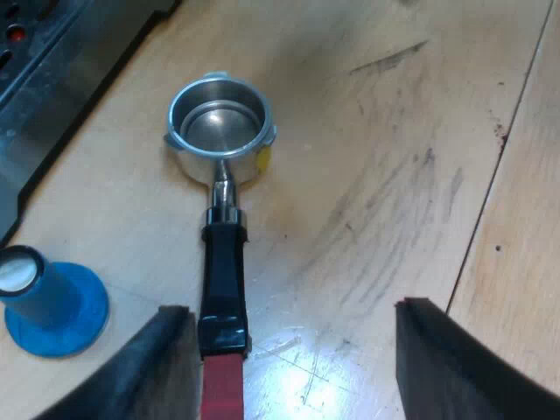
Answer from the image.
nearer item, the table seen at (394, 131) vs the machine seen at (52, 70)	The machine.
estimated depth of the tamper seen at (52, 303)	24.2 centimeters.
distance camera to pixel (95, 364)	27.7 centimeters.
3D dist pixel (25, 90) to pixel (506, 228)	28.5 centimeters.
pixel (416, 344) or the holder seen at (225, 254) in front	Pixel (416, 344).
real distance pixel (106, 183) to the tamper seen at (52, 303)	9.6 centimeters.
